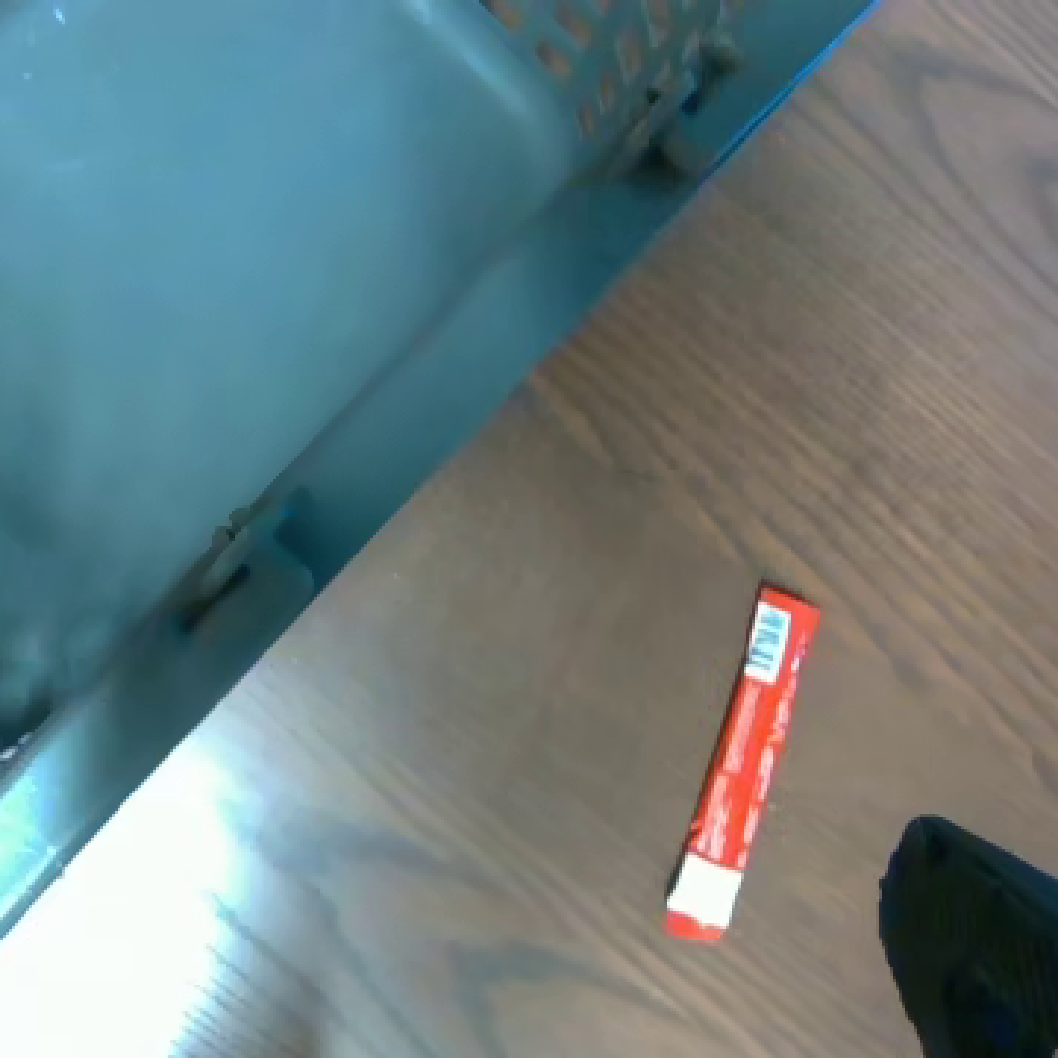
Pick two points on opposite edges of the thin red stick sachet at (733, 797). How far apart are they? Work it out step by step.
Real size ≈ 16.1 cm
Endpoints: (691, 939), (793, 596)
Size in the image = √((793 - 691)² + (939 - 596)²) = 358 px
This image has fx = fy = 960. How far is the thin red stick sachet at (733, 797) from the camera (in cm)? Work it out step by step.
Distance from the camera = focal length · real size / size in the image = 960 · 16.1 / 358 = 43.2 cm
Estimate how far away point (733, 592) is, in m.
0.437
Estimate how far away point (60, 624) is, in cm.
40.3
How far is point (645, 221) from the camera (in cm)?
15.8
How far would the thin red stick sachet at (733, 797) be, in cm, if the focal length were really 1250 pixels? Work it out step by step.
Distance from the camera = focal length · real size / size in the image = 1250 · 16.1 / 358 = 56.2 cm
